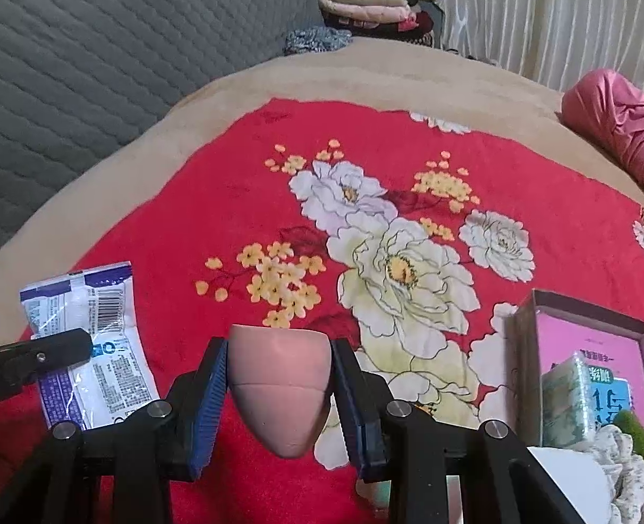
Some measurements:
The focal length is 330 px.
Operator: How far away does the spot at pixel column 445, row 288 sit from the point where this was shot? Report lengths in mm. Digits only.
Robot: 318
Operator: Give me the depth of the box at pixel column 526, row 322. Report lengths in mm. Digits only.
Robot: 259
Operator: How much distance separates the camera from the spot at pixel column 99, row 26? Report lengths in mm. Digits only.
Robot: 398
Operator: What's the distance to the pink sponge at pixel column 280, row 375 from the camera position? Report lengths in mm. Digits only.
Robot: 103
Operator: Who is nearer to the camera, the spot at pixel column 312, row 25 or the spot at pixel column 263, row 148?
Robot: spot at pixel column 263, row 148
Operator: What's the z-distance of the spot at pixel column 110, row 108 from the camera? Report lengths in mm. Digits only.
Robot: 495
